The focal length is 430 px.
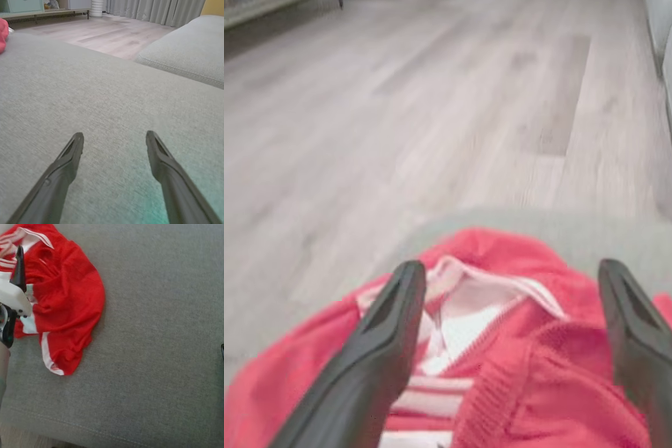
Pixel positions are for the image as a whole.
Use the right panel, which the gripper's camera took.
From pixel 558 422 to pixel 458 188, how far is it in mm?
957

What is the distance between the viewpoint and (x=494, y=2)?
8.802 feet

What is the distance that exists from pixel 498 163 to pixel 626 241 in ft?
2.834

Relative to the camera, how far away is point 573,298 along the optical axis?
244 millimetres

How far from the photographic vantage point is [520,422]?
0.147m

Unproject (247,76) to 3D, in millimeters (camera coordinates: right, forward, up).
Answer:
(-792, 1854, 586)

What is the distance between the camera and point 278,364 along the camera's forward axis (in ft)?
0.707

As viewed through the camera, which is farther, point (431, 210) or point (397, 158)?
point (397, 158)

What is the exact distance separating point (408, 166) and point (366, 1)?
2161 mm

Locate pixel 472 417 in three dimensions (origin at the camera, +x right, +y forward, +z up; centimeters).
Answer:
(0.8, 14.2, -6.5)

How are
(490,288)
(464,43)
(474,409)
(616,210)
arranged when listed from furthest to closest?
(464,43) > (616,210) > (490,288) > (474,409)

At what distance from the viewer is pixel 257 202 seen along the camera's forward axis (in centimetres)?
112.5

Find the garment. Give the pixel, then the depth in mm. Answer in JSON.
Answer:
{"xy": [555, 426], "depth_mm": 144}

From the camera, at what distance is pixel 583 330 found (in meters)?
0.198

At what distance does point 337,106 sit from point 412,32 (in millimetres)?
883

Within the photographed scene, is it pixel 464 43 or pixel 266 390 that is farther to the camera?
pixel 464 43

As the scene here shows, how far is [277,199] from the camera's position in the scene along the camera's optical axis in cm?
113.1

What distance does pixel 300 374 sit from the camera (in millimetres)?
214

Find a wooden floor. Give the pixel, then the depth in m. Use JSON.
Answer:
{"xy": [300, 109], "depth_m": 1.553}
